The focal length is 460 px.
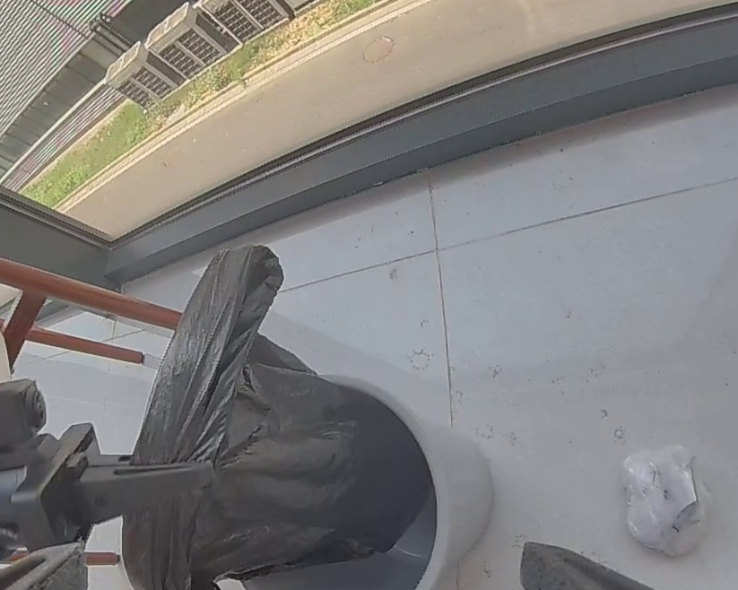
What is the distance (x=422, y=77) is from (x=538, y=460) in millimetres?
537

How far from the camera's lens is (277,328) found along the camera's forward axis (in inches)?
29.89

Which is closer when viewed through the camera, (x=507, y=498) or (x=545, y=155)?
(x=507, y=498)

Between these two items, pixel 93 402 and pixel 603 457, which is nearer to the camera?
pixel 603 457

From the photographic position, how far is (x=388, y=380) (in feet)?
2.079

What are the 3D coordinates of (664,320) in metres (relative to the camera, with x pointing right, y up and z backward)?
(0.339, -0.025, -0.491)

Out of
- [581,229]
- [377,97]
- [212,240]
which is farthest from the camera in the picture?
[212,240]

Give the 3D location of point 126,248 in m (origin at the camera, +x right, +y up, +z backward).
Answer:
(-0.544, 0.111, -0.966)

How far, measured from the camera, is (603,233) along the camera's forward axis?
55.7cm

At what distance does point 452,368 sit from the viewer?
0.595 meters

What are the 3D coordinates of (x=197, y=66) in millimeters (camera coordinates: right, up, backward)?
(-237, 332, -605)

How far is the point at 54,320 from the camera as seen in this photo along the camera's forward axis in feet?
3.747

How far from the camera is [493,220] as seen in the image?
2.082 feet

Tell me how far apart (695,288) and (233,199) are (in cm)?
74.2

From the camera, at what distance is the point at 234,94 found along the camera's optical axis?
66.2cm

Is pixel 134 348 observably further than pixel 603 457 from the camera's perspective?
Yes

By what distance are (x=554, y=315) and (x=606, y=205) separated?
157 millimetres

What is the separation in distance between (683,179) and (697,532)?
15.92 inches

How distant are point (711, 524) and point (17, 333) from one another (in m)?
0.780

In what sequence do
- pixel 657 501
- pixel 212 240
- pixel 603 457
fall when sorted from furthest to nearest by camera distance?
1. pixel 212 240
2. pixel 603 457
3. pixel 657 501

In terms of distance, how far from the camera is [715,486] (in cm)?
41.1

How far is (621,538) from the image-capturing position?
0.438 m

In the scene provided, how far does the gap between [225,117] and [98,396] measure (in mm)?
706
